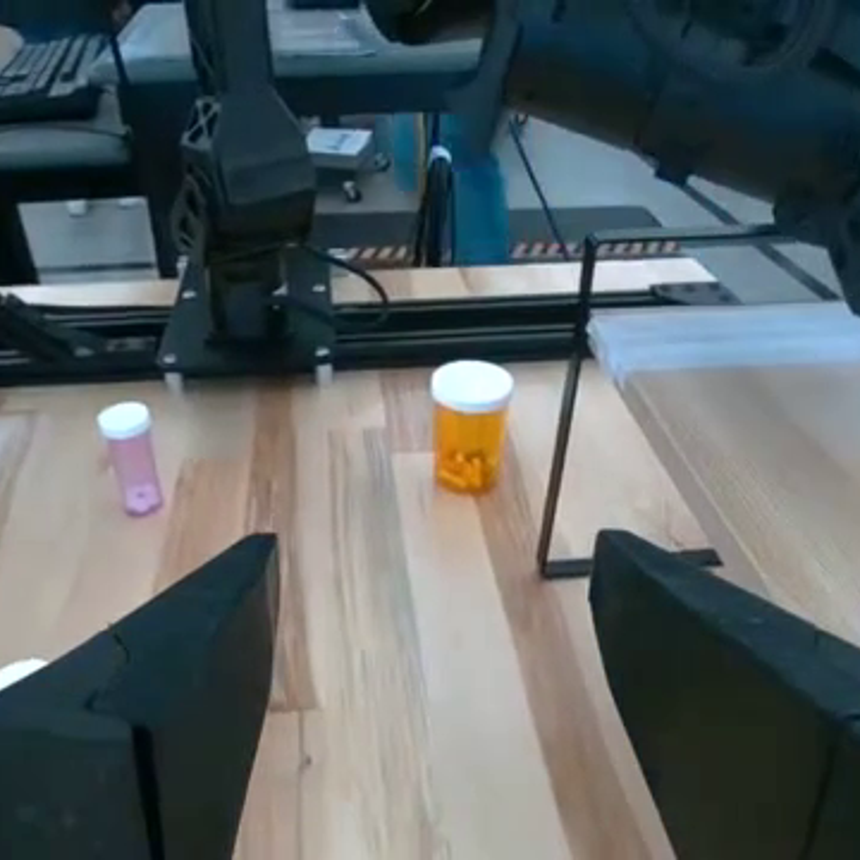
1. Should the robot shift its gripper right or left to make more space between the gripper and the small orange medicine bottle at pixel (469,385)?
left
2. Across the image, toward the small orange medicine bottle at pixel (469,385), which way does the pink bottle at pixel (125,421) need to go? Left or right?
right
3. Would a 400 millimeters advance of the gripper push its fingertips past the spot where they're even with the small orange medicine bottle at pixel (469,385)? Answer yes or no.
yes
